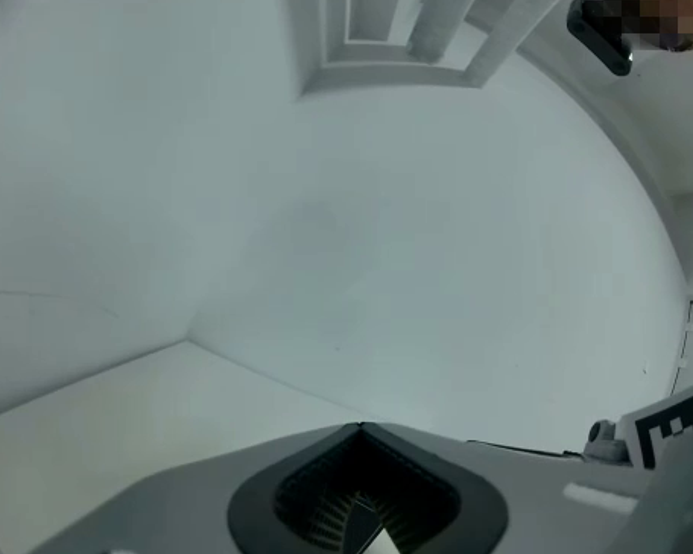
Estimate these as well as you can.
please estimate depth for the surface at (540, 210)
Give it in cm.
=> It's about 66.3 centimeters away.
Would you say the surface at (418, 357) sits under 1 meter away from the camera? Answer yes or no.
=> yes
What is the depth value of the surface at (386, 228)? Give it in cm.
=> Estimated at 63.4 centimeters.
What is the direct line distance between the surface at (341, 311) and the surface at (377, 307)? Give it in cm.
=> Roughly 10.0 centimeters.
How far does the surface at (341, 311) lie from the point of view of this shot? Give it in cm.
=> It's about 61.1 centimeters away.
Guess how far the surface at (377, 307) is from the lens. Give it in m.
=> About 0.615 meters from the camera.
